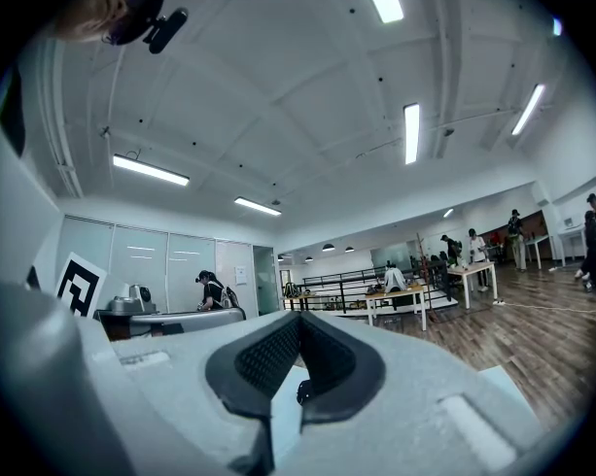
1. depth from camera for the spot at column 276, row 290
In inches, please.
roughly 173.5 in
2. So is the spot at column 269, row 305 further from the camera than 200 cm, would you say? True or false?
true
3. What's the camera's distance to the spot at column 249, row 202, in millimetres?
roughly 2808 mm
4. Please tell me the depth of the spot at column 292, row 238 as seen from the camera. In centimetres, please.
roughly 472.2 cm
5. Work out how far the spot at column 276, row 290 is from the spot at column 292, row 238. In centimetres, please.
roughly 173.3 cm
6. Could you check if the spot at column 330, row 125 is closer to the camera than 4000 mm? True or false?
true
